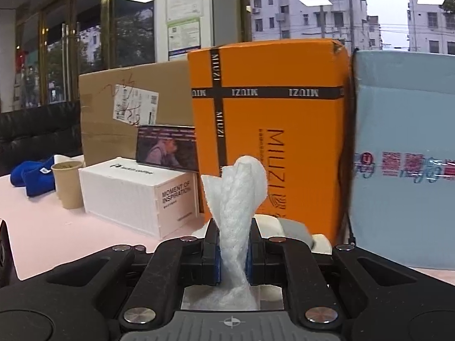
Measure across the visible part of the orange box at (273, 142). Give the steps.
Real size ≈ 22.4 cm
Opposite edges: (197, 147), (353, 138)
Apparent size = √((353 - 197)² + (147 - 138)²) = 156 px
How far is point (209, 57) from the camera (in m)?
0.411
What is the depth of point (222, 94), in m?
0.417
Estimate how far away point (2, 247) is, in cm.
12.6
